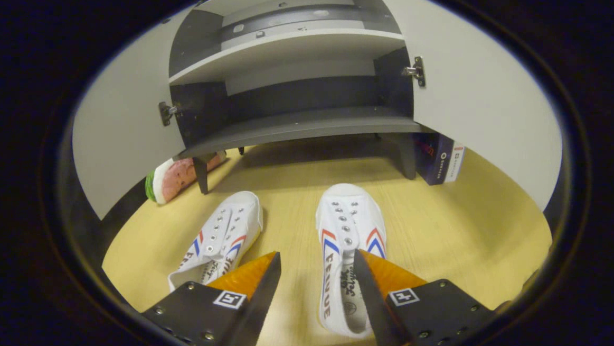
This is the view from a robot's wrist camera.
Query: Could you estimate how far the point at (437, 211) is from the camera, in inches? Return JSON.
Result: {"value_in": 8.0}
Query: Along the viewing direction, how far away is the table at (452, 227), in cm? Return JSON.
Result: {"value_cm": 16.6}
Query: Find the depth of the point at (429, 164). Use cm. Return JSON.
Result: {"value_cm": 25.7}
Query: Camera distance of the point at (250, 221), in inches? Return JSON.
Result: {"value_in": 7.9}
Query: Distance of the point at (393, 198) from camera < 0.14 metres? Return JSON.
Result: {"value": false}
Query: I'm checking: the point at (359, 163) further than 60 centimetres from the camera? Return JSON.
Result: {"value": false}
